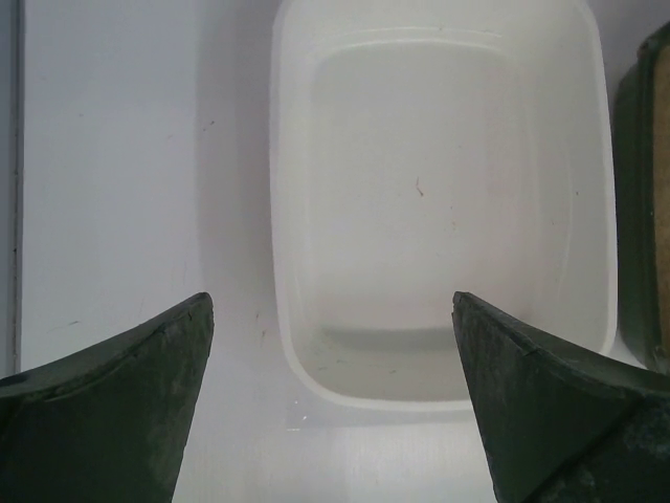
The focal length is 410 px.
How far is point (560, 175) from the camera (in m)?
0.380
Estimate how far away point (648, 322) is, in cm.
35.2
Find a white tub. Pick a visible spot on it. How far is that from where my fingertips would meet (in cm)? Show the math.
Where the fingertips would meet: at (332, 303), depth ≈ 14.9 cm
White tub: at (441, 151), depth ≈ 40.3 cm
Ahead = object depth - fingertip depth = 40.3 - 14.9 = 25.4 cm
Right of the fingertips ≈ 10.4 cm
Down from the fingertips ≈ -11.8 cm
Distance = √(ahead² + right² + down²) = √(25.4² + 10.4² + (-11.8)²) = 29.9 cm
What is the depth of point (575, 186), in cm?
36.3
